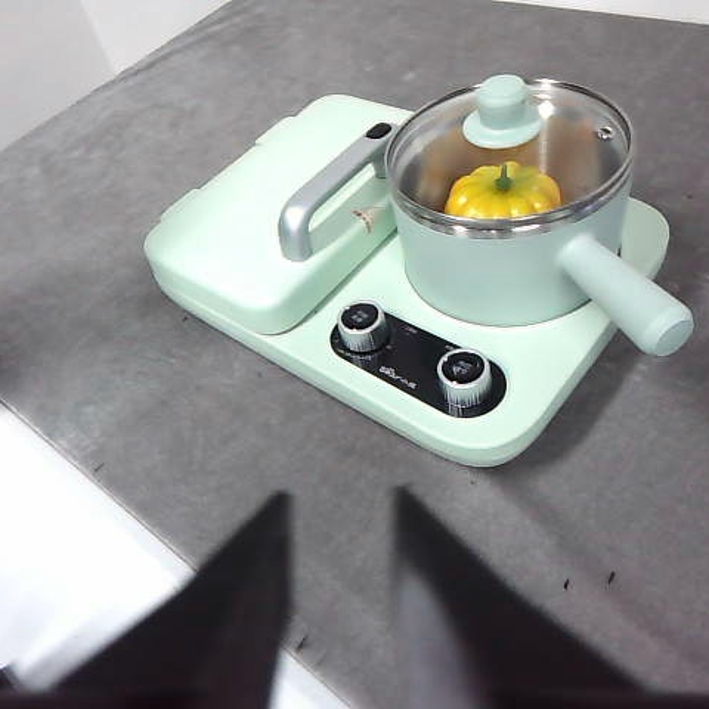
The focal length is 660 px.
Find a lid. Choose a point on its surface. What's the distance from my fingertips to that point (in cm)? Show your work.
Where the fingertips would meet: pixel (343, 512), depth ~ 12.3 cm
Lid: pixel (557, 129), depth ~ 46.1 cm
Ahead = object depth - fingertip depth = 46.1 - 12.3 = 33.8 cm
Right of the fingertips ~ 15.0 cm
Down from the fingertips ~ -18.4 cm
Straight-line distance = sqrt(ahead**2 + right**2 + down**2) = sqrt(33.8**2 + 15.0**2 + (-18.4)**2) = 41.3 cm
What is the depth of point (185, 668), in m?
0.070
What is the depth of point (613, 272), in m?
0.385
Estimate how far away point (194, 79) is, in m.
0.925
